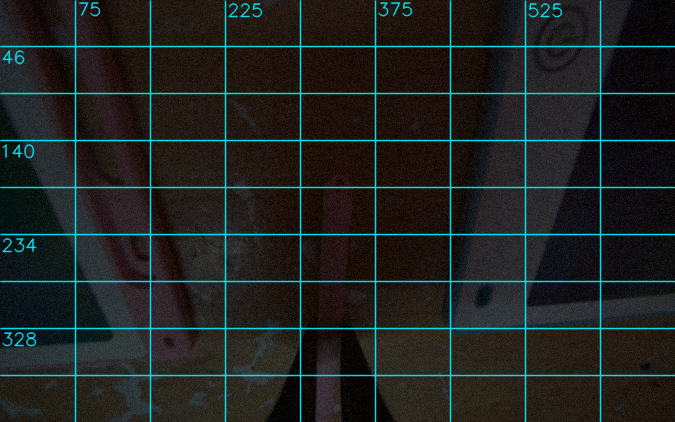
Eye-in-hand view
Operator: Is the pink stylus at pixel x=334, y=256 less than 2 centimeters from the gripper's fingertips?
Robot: no
